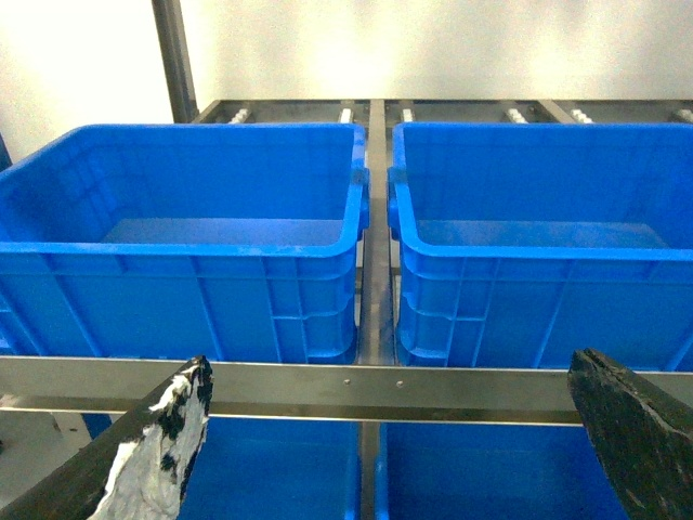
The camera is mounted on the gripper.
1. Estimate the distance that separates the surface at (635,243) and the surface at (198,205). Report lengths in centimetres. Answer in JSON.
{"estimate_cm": 67.0}
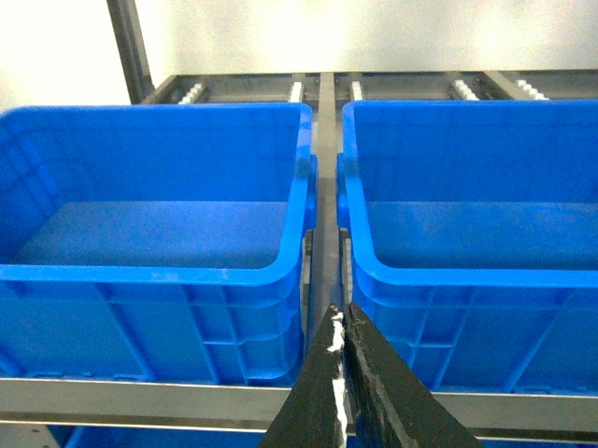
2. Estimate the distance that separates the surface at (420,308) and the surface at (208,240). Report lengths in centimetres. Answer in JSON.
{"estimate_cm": 34.2}
